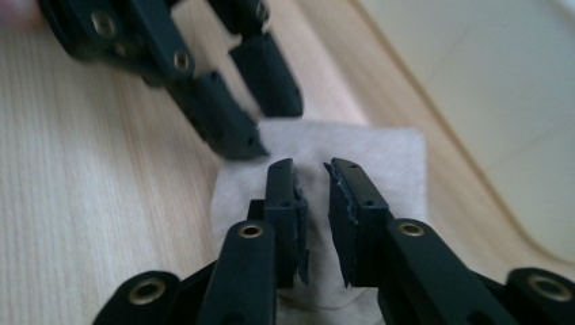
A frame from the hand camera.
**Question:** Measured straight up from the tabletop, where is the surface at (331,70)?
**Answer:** 0.000m

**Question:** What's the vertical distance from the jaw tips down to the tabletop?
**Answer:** 0.025m

